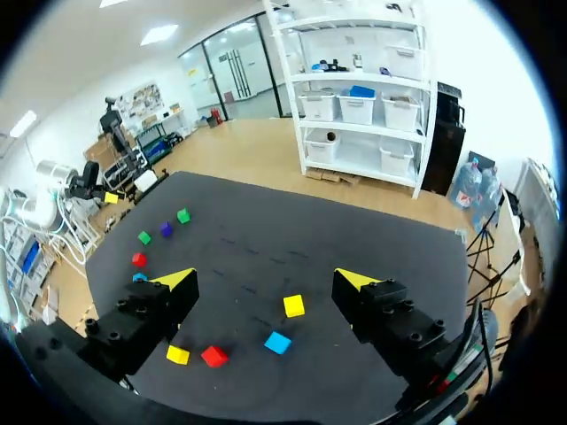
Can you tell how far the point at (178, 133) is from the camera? Roughly 4.025 m from the viewpoint.
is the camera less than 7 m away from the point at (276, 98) yes
